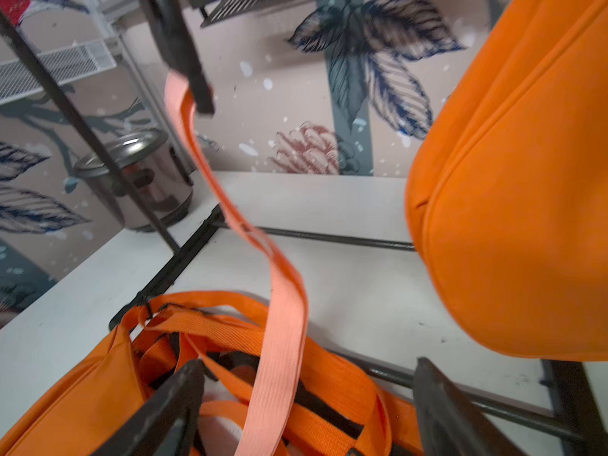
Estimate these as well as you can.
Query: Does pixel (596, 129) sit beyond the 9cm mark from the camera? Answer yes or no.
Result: yes
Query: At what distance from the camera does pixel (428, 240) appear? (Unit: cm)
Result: about 18.6cm
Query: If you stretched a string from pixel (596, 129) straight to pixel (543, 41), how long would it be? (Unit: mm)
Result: about 51mm
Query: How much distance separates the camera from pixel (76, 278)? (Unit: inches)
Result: about 22.7in
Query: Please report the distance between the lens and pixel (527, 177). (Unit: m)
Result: about 0.146m
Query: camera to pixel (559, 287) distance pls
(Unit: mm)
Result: about 174mm
